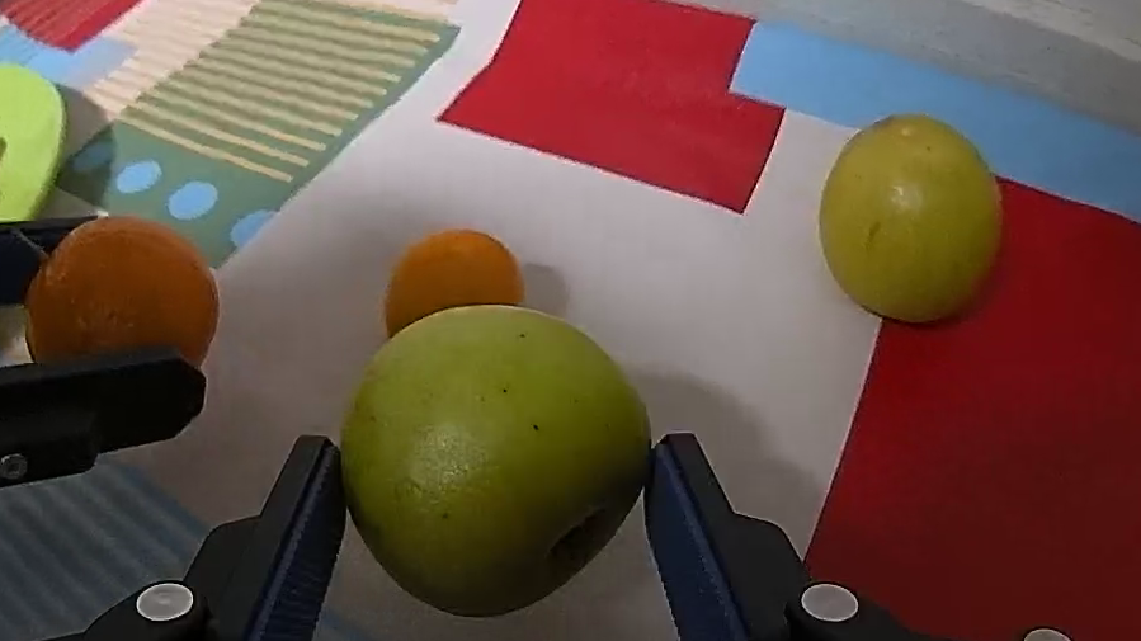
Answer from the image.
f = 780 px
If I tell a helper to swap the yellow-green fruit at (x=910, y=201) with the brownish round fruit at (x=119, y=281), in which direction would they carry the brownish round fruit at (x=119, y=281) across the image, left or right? right
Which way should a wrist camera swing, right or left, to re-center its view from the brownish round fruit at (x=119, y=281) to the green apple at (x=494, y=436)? right
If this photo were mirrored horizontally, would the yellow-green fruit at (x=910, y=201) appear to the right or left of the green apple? left
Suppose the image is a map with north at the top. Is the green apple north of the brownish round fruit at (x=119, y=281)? no
